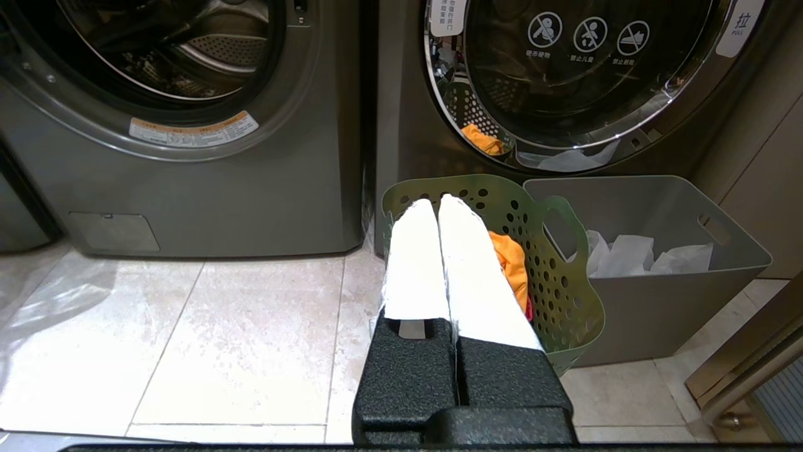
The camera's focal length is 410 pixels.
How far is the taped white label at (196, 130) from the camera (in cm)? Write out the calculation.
Actual size ≈ 24.8 cm
Edge pixels: (130, 135), (257, 127)
Apparent size = sqrt((257 - 130)^2 + (135 - 127)^2) = 127 px
Depth = focal length * actual size / apparent size = 410 * 24.8 / 127 = 80.1 cm
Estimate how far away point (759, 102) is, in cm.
76.2
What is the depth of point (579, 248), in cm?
60.3
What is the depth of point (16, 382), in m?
0.732
